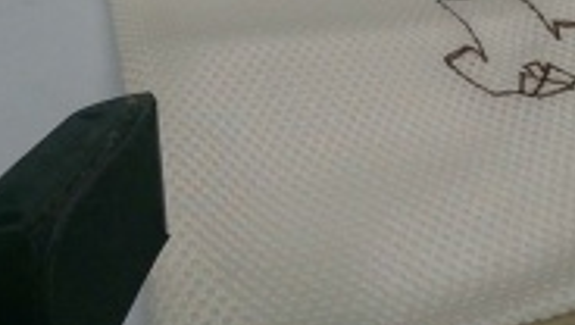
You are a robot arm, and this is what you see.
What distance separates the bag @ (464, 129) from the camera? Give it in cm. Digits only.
23.6

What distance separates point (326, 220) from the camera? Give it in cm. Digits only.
21.5

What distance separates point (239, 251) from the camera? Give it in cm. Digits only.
20.8

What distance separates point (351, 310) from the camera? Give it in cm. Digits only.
19.4

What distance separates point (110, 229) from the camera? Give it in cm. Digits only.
8.2

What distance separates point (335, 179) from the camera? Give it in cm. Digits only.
22.5

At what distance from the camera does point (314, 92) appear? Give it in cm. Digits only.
25.1

